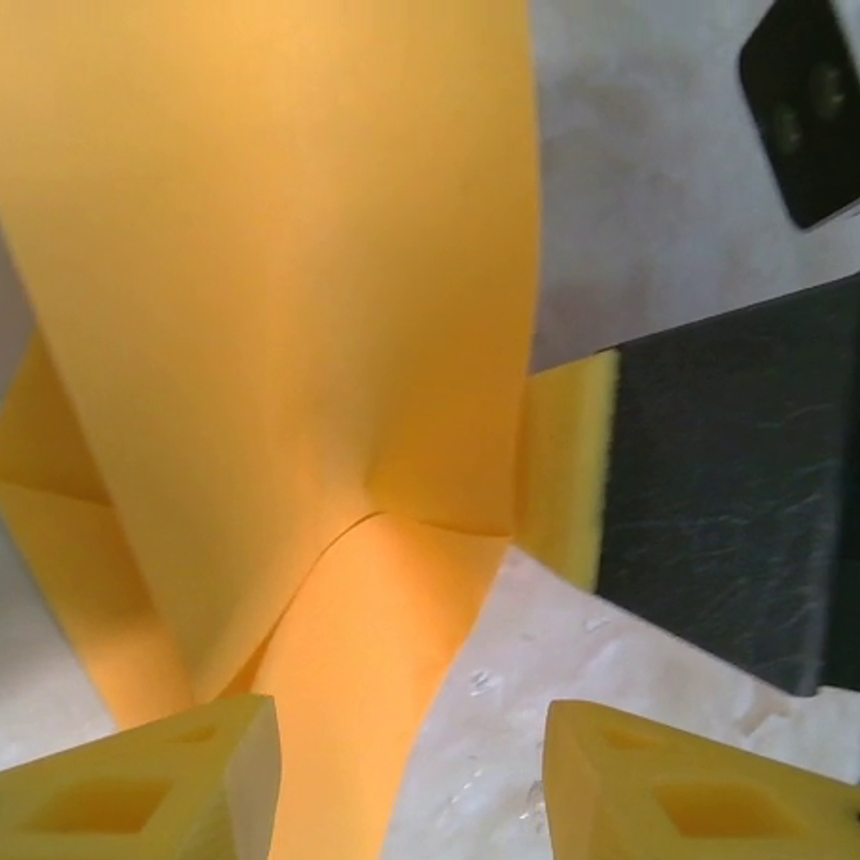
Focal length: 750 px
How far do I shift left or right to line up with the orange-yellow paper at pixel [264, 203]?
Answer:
Looks like 1.0 in left.
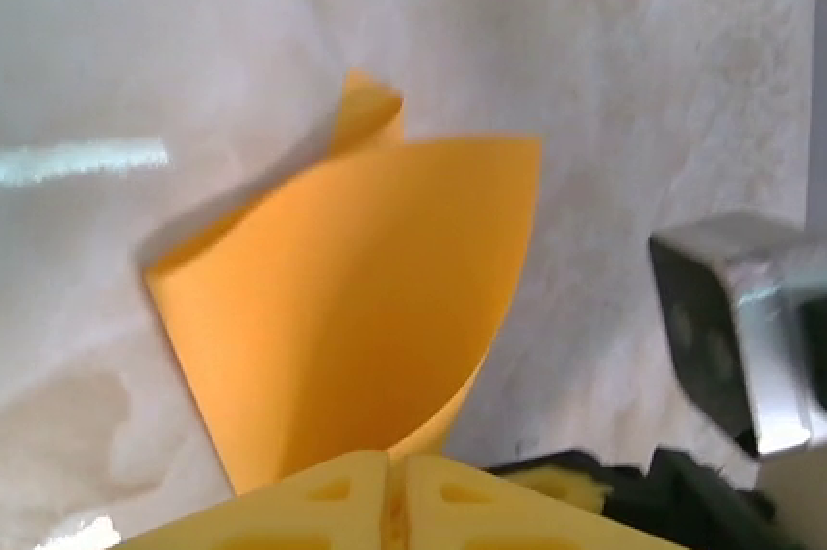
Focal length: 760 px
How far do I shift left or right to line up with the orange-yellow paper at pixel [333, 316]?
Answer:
Looks like 0.5 in left.
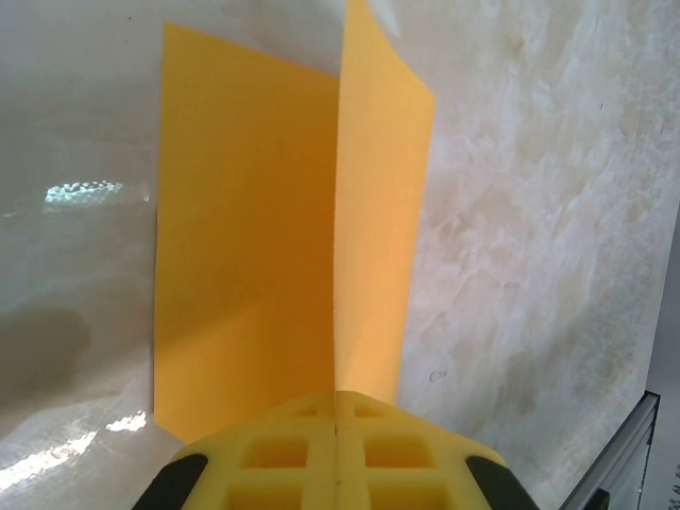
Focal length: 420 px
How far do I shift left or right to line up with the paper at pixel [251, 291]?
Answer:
Looks like 0.9 in left.
